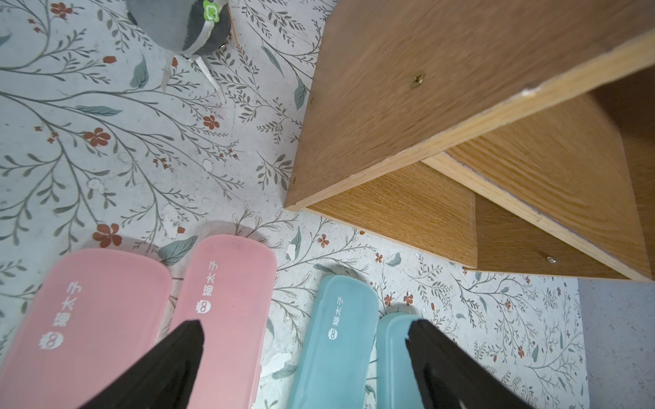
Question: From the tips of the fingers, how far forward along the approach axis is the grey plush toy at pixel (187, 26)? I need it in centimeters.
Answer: 16 cm

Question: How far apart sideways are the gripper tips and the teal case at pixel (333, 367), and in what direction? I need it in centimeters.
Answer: 2 cm to the right

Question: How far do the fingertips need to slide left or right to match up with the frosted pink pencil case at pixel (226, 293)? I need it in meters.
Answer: 0.07 m to the left

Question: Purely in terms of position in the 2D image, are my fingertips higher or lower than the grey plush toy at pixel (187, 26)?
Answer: lower

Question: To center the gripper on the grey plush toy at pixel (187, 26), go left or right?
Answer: left

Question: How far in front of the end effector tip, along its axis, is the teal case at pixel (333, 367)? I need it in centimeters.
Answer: 7 cm

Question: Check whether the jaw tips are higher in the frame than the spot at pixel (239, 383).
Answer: yes

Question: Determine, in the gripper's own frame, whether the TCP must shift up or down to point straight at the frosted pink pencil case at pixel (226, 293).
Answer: down

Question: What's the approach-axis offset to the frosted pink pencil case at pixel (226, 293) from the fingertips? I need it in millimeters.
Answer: 74 mm

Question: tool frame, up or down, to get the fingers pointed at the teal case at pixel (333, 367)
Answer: down

